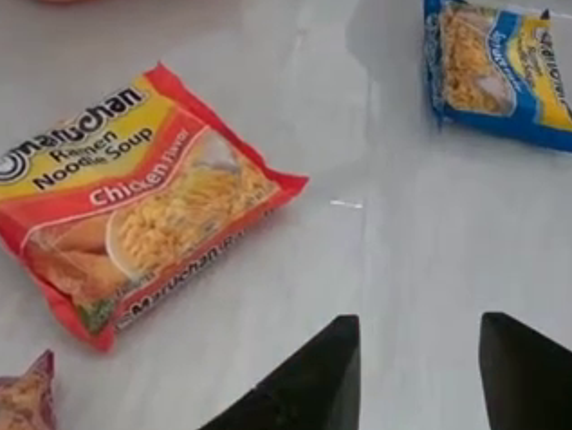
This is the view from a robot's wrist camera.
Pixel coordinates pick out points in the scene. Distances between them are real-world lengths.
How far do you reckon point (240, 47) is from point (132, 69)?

Roughly 7.7 cm

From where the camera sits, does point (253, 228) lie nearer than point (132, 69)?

Yes

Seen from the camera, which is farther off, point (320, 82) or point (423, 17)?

Point (423, 17)

